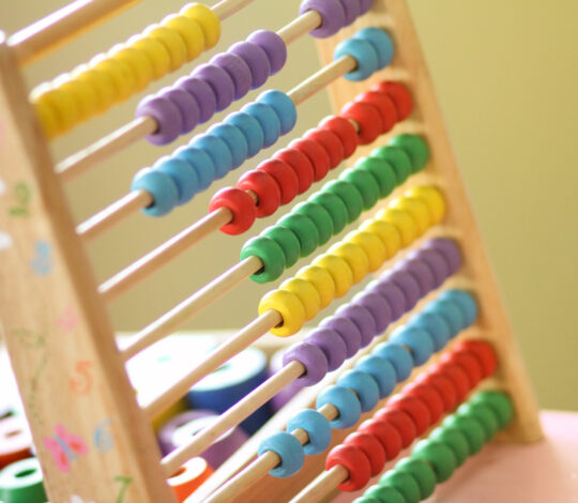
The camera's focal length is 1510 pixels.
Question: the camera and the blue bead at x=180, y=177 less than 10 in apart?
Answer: Nope.

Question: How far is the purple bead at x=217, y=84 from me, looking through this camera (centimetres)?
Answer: 56.7 cm.

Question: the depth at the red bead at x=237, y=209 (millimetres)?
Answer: I'd estimate 572 mm.

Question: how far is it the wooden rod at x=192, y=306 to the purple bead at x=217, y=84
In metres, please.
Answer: Straight line: 0.085 m.

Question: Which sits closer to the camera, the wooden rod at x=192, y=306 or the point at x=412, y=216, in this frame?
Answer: The wooden rod at x=192, y=306 is closer to the camera.

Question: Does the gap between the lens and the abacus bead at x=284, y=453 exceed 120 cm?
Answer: Nope.

